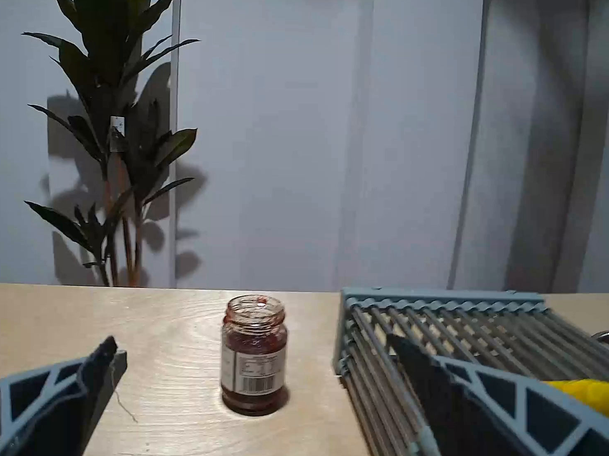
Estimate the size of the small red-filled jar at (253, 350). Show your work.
Actual span ≈ 10.5 cm
Edge pixels: (253, 414), (254, 294)
Span in pixels = √((254 - 253)² + (414 - 294)²) = 120 px
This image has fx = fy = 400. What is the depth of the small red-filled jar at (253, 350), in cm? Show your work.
Distance from the camera = focal length · actual span / span in pixels = 400 · 10.5 / 120 = 35.0 cm
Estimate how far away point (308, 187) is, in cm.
189.2
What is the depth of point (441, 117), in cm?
168.5
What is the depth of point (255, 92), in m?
1.770
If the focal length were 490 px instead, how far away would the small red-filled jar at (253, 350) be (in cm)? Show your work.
Distance from the camera = focal length · actual span / span in pixels = 490 · 10.5 / 120 = 42.9 cm
